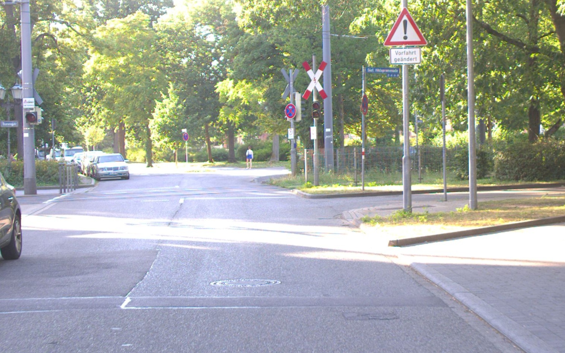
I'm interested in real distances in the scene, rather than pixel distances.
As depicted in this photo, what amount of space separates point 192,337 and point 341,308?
7.11ft

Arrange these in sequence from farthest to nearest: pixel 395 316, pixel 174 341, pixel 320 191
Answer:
pixel 320 191 > pixel 395 316 > pixel 174 341

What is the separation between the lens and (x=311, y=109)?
5087cm

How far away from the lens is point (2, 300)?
12.8m

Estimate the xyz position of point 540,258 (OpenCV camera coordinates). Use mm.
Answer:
(3287, 1035, 16230)

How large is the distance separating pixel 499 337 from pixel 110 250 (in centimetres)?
978

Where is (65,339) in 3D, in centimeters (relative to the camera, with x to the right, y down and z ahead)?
(-171, 128, 1012)

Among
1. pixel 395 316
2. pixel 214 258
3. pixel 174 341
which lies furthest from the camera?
pixel 214 258

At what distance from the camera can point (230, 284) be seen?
1415 cm

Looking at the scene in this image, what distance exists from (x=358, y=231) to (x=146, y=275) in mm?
8063

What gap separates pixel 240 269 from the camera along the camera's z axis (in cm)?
1581

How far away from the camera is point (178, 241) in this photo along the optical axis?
20.6 m

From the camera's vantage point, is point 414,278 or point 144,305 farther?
point 414,278

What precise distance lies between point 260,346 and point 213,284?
4405 mm

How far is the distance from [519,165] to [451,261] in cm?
2200

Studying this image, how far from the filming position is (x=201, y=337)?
10.2m

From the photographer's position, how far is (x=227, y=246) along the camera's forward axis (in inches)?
773

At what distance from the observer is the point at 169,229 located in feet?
78.7

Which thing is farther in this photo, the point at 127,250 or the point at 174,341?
the point at 127,250

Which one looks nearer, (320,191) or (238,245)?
(238,245)

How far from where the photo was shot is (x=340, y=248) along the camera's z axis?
18.9 metres

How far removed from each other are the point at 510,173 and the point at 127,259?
22.9 meters

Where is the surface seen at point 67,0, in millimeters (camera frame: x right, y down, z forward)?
(-10014, -8167, 59686)
